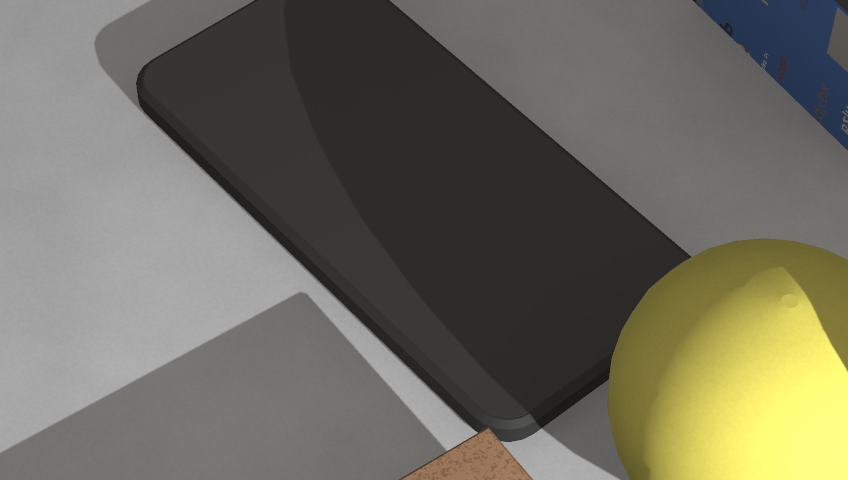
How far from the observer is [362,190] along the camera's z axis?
529 mm

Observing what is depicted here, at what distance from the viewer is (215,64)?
55.4 cm

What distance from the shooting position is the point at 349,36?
0.56m

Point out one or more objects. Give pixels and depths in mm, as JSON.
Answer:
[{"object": "phone", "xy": [415, 200], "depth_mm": 527}]

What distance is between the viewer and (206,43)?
1.833 ft

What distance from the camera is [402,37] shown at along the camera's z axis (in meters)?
0.56

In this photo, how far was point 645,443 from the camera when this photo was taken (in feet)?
1.46

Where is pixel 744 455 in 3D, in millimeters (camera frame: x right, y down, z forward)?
(63, 42, 432)

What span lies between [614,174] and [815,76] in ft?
0.18

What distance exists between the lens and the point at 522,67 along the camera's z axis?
22.29 inches

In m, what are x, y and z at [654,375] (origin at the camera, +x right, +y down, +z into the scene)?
(0.046, 0.027, 0.442)

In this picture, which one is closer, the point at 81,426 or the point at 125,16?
the point at 81,426

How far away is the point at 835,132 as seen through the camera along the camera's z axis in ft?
1.80

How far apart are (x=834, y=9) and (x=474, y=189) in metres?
0.10

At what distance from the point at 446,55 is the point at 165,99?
72 mm

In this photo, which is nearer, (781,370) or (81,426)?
(781,370)
